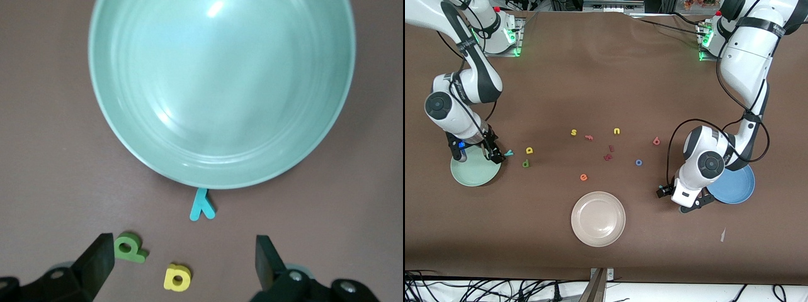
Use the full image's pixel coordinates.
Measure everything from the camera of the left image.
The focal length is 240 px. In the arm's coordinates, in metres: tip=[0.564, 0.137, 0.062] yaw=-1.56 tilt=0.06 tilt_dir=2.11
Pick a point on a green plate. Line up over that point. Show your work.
Green plate: pixel (220, 88)
Where the gripper would land: (194, 207)
Error right in the picture ≈ 0.025 m
Error up in the picture ≈ 0.106 m
Picture right, in the arm's axes = (cos(yaw), sin(yaw)) = (cos(-1.56), sin(-1.56)) = (0.011, -1.000)
Picture up, in the arm's axes = (-sin(yaw), cos(yaw)) = (1.000, 0.011)
Move = error right × picture right + error up × picture up = 0.025 × (0.011, -1.000) + 0.106 × (1.000, 0.011) = (0.106, -0.024) m
Target = tip + move = (0.564, 0.137) + (0.106, -0.024) = (0.670, 0.113) m
Length of the move = √(0.106² + (-0.024)²) = 0.109 m
Lined up before moving (within 0.02 m)? 0.109 ≥ 0.02, so no
